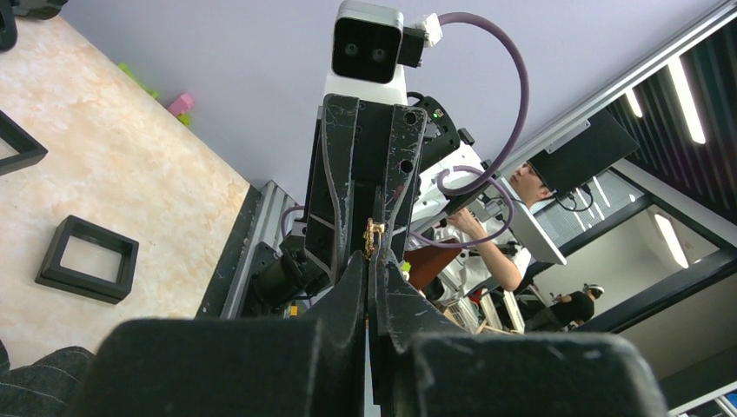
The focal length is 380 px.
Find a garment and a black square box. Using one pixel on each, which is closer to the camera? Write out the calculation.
Garment: pixel (464, 274), depth ≈ 157.9 cm
Black square box: pixel (57, 277), depth ≈ 32.1 cm
Depths: 32.1 < 157.9
Closer: black square box
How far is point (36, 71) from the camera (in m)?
0.459
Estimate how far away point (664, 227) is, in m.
4.830
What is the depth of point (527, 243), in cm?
111.6
